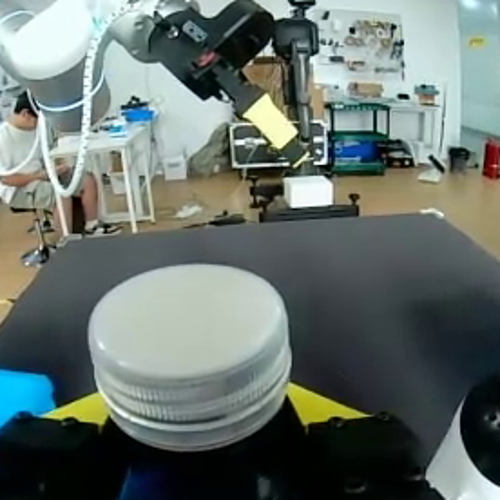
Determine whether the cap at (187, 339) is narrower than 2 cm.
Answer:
no
